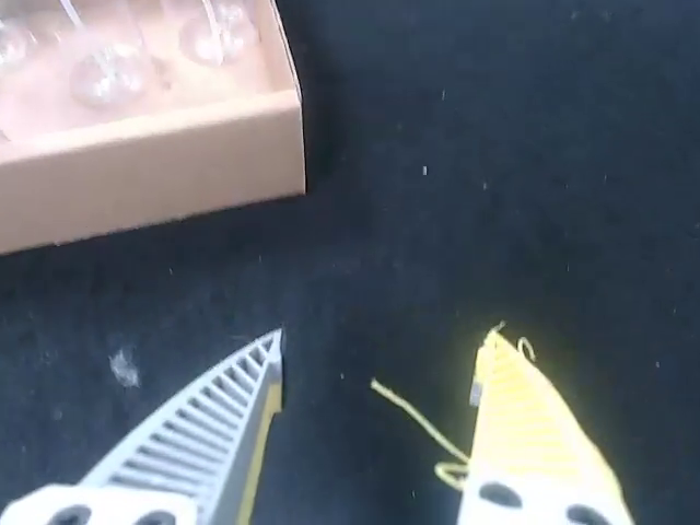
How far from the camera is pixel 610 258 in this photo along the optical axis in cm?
20.5

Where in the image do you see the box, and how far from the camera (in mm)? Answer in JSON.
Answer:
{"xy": [143, 176], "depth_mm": 184}

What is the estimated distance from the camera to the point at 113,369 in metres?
0.185

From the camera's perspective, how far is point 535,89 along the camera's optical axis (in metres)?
0.247

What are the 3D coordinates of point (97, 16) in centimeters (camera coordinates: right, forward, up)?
(-12.3, 25.8, 12.3)

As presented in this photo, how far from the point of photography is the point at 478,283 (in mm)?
200

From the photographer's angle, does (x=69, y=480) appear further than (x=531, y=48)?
No

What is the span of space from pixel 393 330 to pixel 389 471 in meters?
0.050

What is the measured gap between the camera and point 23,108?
239 mm

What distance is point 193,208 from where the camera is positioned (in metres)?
0.208

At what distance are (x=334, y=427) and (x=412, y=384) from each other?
0.032 metres

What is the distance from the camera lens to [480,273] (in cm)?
20.2

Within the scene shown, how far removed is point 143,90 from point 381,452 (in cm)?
19.8

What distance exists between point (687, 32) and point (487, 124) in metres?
0.132

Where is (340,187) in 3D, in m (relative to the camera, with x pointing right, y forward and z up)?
(0.002, 0.221, 0.030)

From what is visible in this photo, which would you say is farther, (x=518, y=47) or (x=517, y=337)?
(x=518, y=47)

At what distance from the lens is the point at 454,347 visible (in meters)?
0.189

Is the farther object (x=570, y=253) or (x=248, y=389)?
(x=570, y=253)
